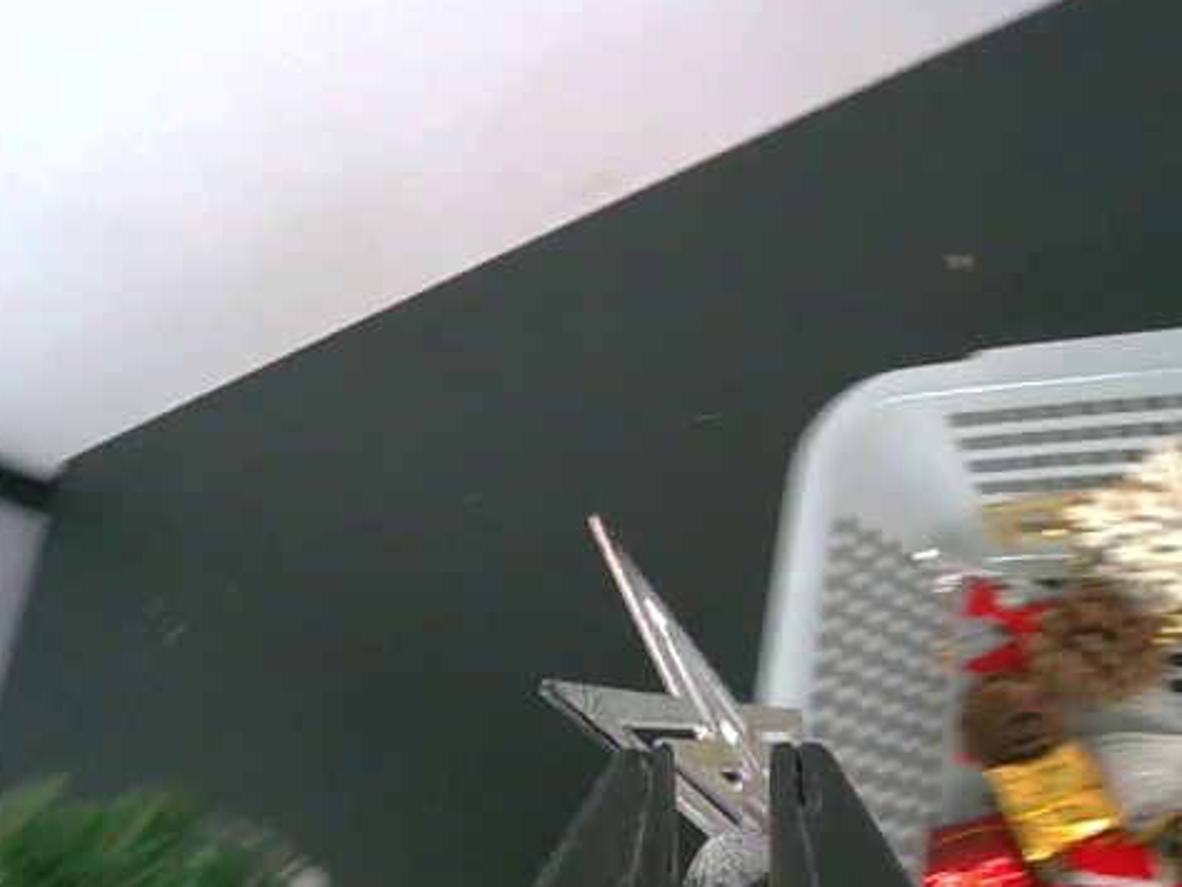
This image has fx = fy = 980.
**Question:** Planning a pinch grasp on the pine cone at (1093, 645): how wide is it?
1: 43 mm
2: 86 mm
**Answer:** 1

